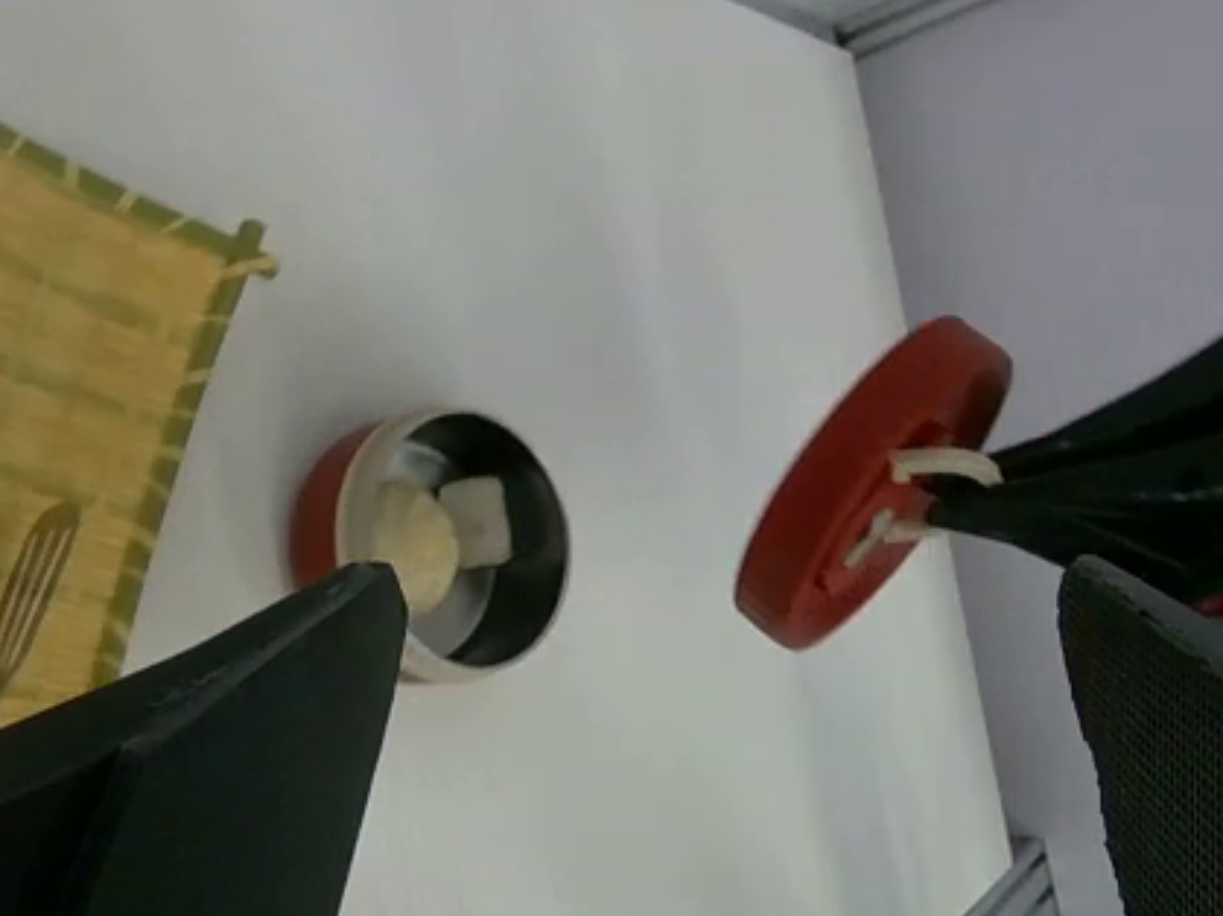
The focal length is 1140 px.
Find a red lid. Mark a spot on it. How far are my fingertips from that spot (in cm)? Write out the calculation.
Where the fingertips would meet: at (719, 586), depth ≈ 14.9 cm
Red lid: at (935, 392), depth ≈ 33.0 cm
Ahead = object depth - fingertip depth = 33.0 - 14.9 = 18.1 cm
Right of the fingertips ≈ 6.4 cm
Down from the fingertips ≈ -3.3 cm
Straight-line distance = √(ahead² + right² + down²) = √(18.1² + 6.4² + (-3.3)²) = 19.5 cm
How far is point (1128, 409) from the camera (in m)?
0.336
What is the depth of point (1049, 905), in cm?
98.7
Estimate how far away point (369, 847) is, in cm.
46.7
